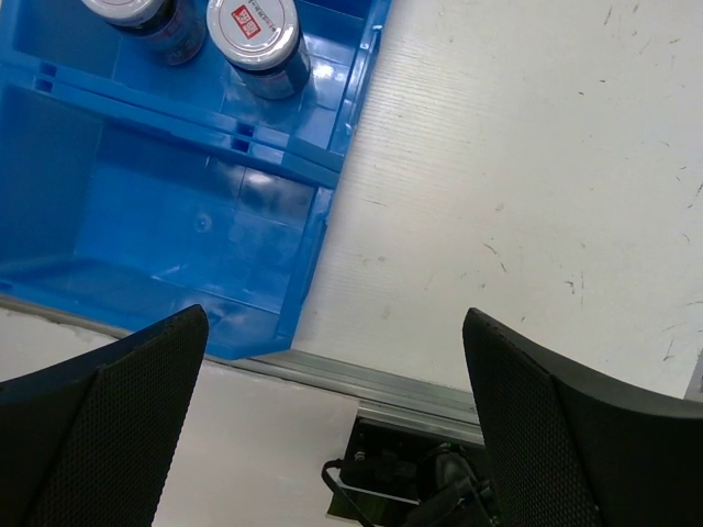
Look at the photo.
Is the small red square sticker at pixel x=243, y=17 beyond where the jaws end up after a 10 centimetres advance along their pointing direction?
yep

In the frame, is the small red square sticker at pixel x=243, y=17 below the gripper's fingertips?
Nope.

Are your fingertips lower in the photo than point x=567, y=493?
Nope.

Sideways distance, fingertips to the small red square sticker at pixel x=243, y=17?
It comes to 6.8 centimetres left.

